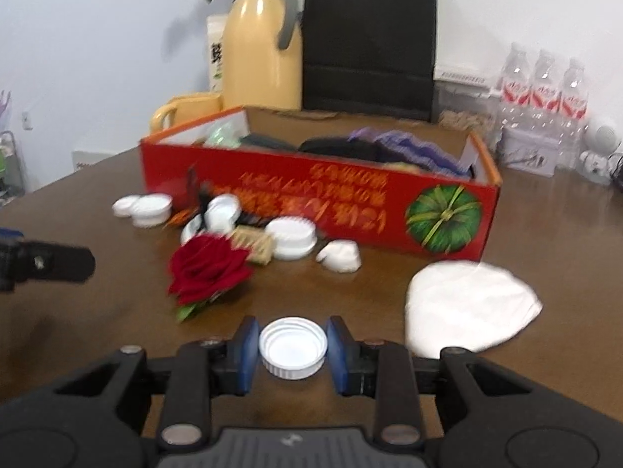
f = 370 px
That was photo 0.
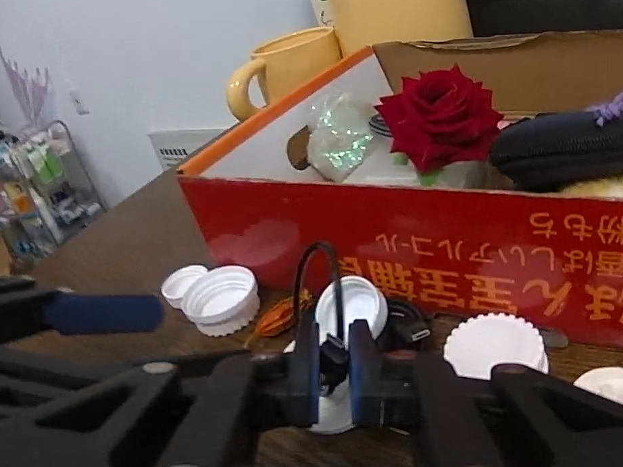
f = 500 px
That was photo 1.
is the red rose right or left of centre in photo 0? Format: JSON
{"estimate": "left"}

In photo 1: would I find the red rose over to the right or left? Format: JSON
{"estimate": "right"}

